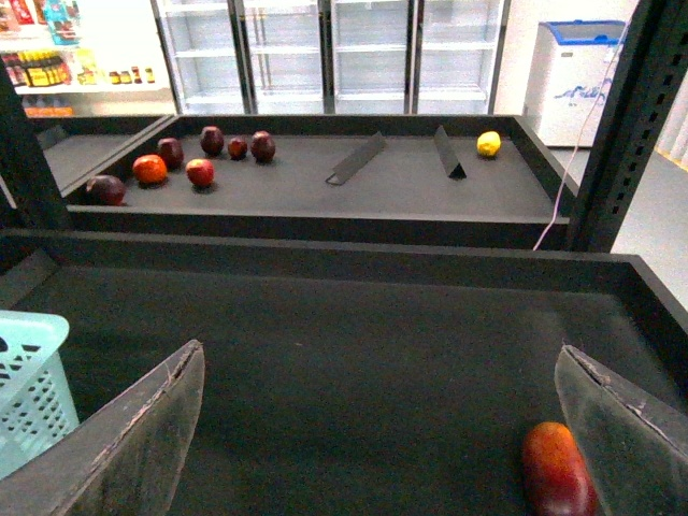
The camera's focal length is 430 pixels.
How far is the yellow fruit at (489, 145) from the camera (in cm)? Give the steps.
Physical size ≈ 8.0 cm
Edges: (489, 131), (489, 158)
Size in pixels = 158 − 131 = 27 px
Depth = focal length × physical size / size in pixels = 430 × 8.0 / 27 = 127.4 cm
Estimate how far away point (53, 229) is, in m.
0.885
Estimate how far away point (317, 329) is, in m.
0.707
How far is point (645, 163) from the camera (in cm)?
65.8
